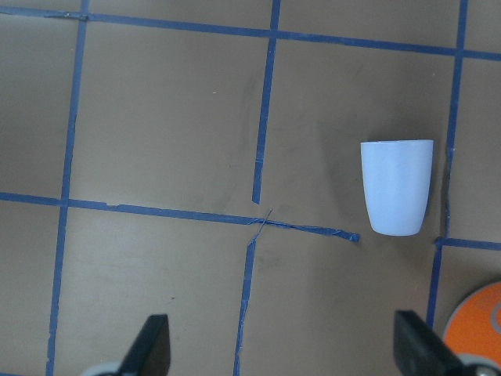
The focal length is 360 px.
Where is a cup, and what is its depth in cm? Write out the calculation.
Location: (395, 166)
Edges: (397, 141), (397, 235)
Apparent span = 235 - 141 = 94 px
Actual span ≈ 10.5 cm
Depth = focal length · actual span / apparent span = 360 · 10.5 / 94 = 40.2 cm
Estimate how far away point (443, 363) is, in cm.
10.9
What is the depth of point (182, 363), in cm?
47.4
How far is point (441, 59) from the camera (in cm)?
45.3
